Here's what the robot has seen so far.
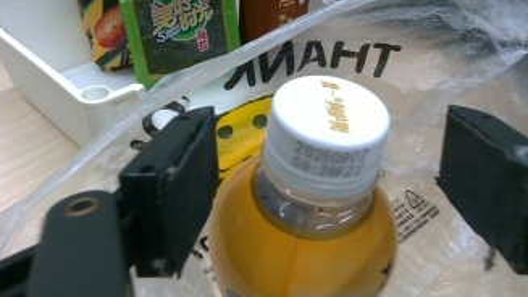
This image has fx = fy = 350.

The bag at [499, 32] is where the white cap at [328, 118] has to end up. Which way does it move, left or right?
right
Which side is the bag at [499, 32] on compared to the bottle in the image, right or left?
right
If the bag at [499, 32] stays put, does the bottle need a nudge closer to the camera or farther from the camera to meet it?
farther
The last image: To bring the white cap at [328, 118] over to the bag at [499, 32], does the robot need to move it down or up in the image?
up
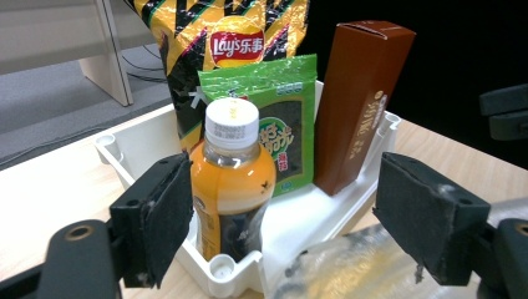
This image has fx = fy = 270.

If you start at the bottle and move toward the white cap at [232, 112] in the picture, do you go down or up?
up
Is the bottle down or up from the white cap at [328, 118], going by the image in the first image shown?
down
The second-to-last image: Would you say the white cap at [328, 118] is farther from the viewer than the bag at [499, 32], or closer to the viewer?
closer
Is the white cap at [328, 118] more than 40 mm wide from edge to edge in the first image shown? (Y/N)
N
